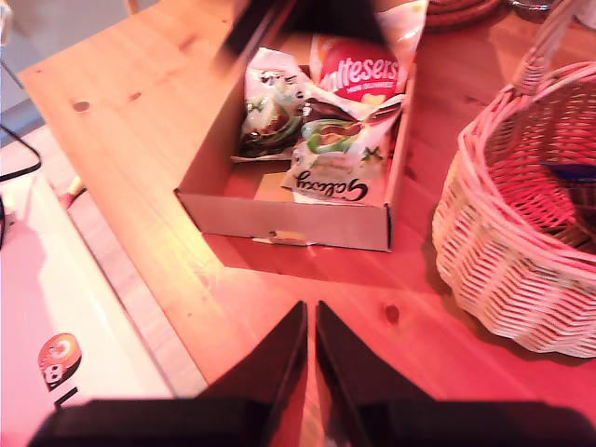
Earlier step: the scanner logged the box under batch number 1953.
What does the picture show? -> A cardboard box holding Maltesers and Galaxy bags sits on a wooden table beside a wicker basket, with dark gripper parts at the edge of the view.
Let me check the distance from the box at [278, 218] to the surface at [441, 336]. -> roughly 6.5 inches
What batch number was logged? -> The box was logged under batch number 1953.
Please report the distance between the lens and the box at [278, 218]. -> Looks like 14.7 inches.
Tell me the distance from the viewpoint to the surface at [58, 120]. -> Maybe 24.2 inches.
Estimate how far from the lens the surface at [246, 295] is. -> That's 15.2 inches.
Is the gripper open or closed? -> The gripper looks closed, or very nearly so.
